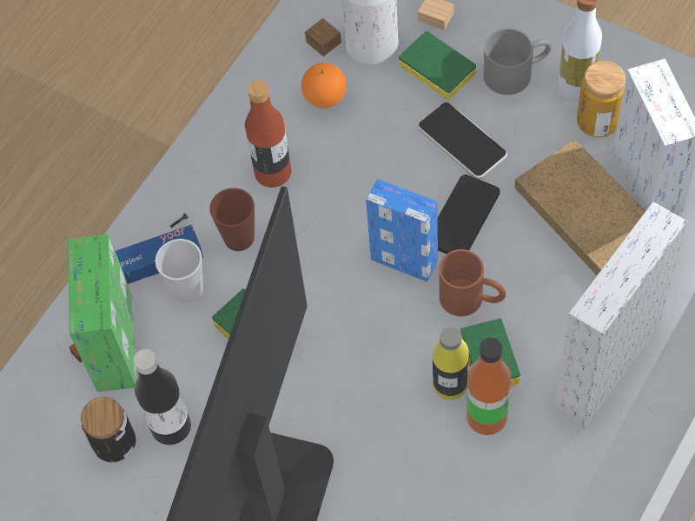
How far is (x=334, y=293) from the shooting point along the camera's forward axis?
2.399 m

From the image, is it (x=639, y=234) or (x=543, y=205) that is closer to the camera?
(x=639, y=234)

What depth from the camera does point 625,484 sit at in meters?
2.226

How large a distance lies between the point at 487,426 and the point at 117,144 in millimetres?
1454

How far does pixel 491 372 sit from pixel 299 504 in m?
0.346

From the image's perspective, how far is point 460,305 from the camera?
7.665 ft

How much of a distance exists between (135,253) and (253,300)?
21.58 inches

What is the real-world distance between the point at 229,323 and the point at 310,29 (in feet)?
1.828

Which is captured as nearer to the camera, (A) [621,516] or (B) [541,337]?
(A) [621,516]

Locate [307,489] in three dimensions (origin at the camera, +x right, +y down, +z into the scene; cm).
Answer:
(-5.8, 32.7, 223.8)

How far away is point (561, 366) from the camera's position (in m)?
2.153

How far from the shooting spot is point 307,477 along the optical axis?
2247 millimetres

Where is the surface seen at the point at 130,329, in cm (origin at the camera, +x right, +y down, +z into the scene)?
(-32.5, 10.4, 235.1)

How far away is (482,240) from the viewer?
243.1cm

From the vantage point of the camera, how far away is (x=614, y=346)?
2113 millimetres

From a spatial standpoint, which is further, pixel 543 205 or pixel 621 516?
pixel 543 205

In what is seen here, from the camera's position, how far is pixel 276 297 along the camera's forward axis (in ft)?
6.678

